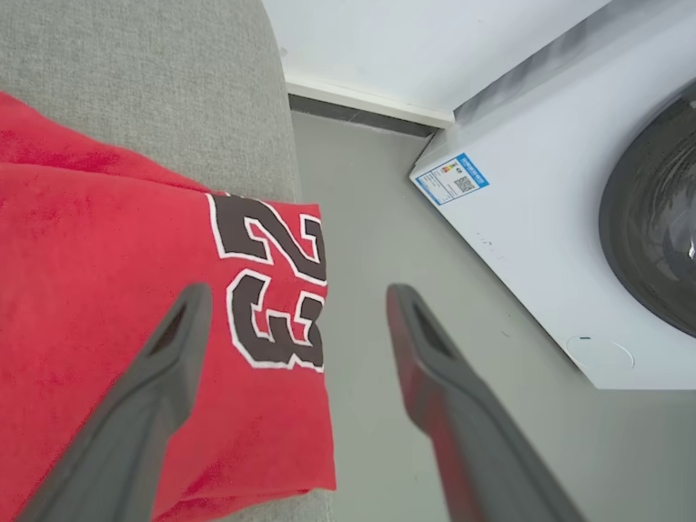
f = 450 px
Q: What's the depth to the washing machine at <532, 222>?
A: 77.7 cm.
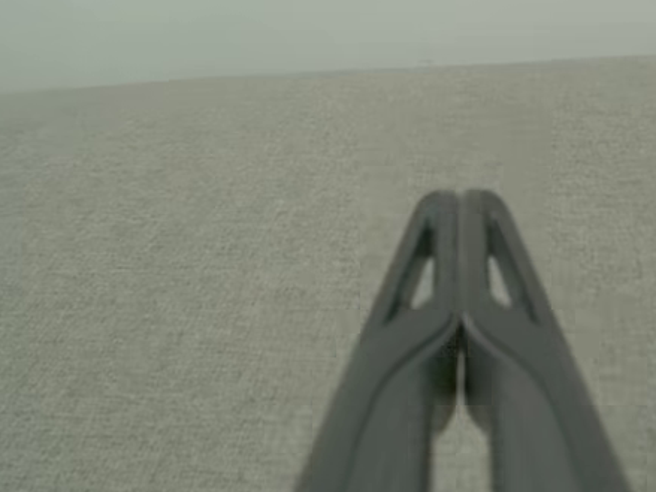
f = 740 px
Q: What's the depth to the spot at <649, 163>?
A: 31.9 cm.
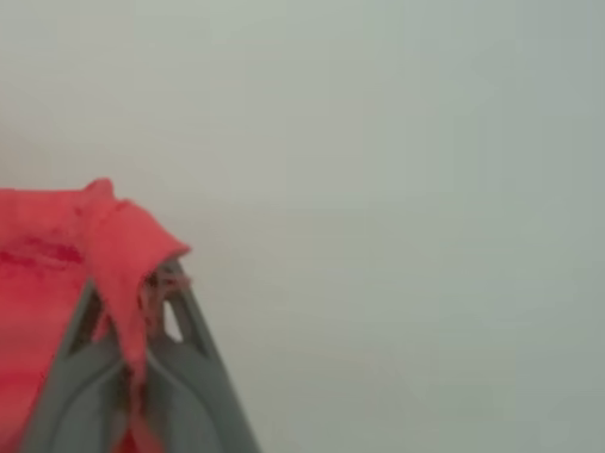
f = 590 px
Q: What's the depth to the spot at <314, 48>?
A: 24.9 cm.
